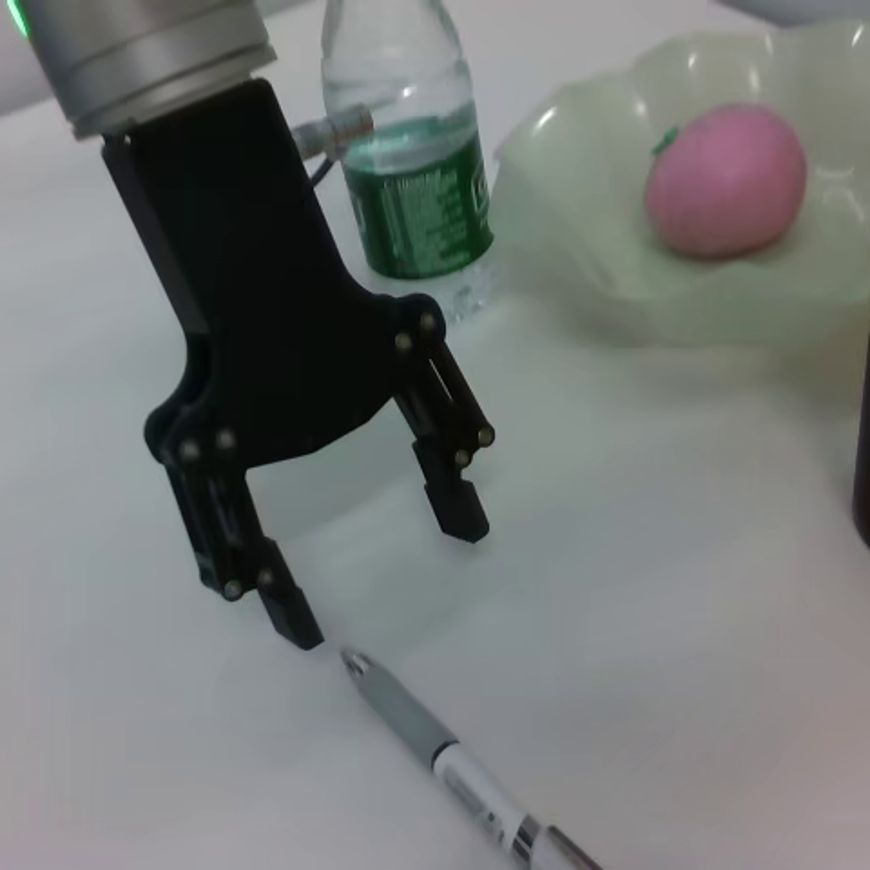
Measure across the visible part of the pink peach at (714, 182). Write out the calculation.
True size ≈ 6.3 cm
Edges: (646, 182), (805, 182)
Size in the image = 805 - 646 = 159 px
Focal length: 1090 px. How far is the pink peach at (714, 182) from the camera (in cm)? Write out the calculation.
Distance from the camera = focal length × true size / size in the image = 1090 × 6.3 / 159 = 43.2 cm
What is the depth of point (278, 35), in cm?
80.9
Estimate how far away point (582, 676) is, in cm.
33.9
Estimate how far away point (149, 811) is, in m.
0.34
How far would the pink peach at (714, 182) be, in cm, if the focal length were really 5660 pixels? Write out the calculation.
Distance from the camera = focal length × true size / size in the image = 5660 × 6.3 / 159 = 224.3 cm
